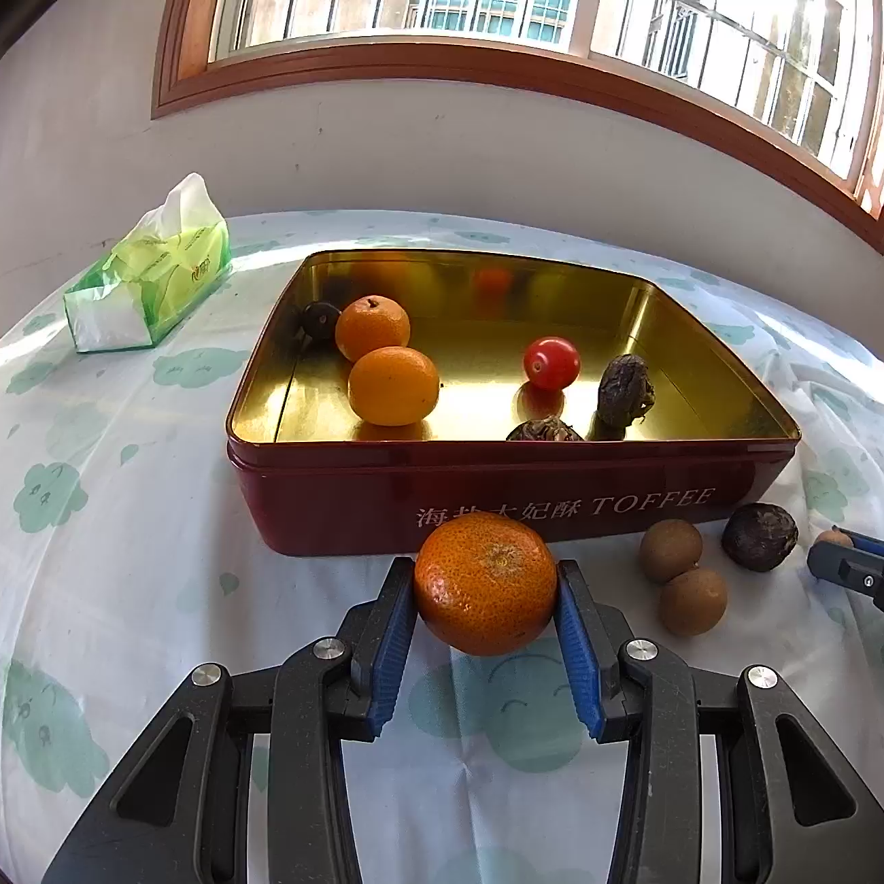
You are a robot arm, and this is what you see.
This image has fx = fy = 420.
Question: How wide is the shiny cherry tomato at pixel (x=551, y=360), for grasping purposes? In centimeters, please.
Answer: About 3.0 cm.

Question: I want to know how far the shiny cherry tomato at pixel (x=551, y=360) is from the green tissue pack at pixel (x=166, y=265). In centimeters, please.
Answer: About 26.9 cm.

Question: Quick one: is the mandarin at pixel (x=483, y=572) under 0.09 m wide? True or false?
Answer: True.

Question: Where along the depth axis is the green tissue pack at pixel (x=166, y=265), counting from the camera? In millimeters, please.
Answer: About 204 mm.

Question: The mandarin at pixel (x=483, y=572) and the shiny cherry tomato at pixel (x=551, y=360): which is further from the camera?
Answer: The shiny cherry tomato.

